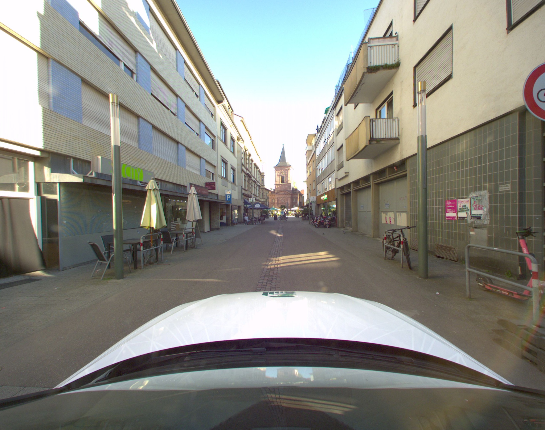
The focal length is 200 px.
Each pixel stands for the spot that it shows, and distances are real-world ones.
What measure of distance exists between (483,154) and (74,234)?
1141 centimetres

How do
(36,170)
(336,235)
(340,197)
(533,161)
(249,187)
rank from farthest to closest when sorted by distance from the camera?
(249,187)
(340,197)
(336,235)
(36,170)
(533,161)

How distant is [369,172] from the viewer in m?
11.8

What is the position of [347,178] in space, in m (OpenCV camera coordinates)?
(5.61, -2.73, 16.13)

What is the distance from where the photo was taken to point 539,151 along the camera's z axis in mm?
4243

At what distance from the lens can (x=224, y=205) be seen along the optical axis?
2416cm

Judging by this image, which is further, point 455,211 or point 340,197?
point 340,197

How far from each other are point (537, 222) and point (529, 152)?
4.78ft

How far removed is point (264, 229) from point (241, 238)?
708 centimetres

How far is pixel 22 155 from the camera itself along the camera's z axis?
5284 mm

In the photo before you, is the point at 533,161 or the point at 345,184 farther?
the point at 345,184

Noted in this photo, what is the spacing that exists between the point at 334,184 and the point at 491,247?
1742cm

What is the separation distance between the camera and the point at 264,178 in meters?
58.2

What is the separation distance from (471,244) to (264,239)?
960cm

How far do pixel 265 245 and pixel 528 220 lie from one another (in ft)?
26.7

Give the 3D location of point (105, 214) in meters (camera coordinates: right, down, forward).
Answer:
(-5.99, 0.02, 7.13)

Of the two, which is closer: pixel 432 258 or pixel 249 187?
pixel 432 258

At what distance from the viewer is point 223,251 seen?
27.5 feet

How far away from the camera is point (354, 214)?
15.3m

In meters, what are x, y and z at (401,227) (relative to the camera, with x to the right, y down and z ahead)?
(3.49, 0.38, 5.70)

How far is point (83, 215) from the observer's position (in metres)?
6.33

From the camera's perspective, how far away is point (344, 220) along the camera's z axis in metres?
18.8

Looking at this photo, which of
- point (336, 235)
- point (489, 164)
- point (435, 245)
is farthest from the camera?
point (336, 235)
